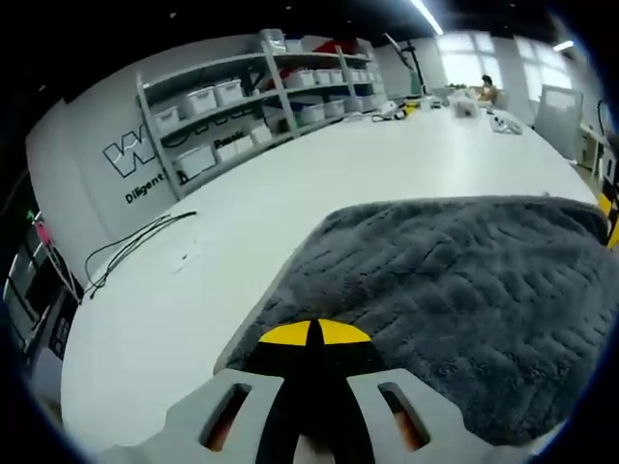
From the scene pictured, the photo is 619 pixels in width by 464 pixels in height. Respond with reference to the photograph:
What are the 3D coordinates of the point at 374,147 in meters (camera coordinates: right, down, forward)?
(0.152, -0.208, 0.460)

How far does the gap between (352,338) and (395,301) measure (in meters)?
0.04

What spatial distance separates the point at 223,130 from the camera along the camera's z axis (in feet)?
7.30

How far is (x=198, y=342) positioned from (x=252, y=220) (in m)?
0.20

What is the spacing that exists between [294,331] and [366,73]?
173.97 inches

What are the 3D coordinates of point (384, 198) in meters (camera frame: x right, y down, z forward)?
(0.087, -0.040, 0.238)

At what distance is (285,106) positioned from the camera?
206.3 centimetres

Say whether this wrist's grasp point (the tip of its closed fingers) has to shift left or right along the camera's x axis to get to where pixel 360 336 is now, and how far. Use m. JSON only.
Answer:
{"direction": "right", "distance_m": 0.024}

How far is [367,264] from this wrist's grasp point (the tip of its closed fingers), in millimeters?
47

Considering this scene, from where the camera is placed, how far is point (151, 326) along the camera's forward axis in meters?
0.16

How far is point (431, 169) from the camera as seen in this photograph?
0.27 m

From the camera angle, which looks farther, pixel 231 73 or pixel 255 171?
pixel 231 73

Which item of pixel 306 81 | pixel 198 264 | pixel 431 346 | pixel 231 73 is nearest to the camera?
pixel 431 346

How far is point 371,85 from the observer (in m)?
3.41

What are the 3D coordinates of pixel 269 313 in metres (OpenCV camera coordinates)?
(-0.027, 0.051, 0.119)

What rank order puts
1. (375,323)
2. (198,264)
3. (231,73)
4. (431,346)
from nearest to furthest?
(431,346) → (375,323) → (198,264) → (231,73)

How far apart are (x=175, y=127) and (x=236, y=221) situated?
1818 mm

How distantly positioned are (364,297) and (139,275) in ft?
1.31

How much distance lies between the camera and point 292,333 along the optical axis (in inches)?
3.47

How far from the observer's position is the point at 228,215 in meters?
0.36

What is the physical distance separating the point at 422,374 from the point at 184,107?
2320mm

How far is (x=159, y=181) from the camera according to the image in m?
1.83

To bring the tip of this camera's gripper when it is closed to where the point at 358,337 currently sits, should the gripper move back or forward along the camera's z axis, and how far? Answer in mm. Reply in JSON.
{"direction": "back", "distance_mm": 43}

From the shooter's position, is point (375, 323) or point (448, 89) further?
point (448, 89)

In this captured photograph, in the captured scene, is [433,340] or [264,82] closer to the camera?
[433,340]

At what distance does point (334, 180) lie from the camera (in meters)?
0.34

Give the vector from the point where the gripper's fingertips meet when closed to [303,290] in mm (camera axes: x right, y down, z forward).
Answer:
(-4, -14, 1)
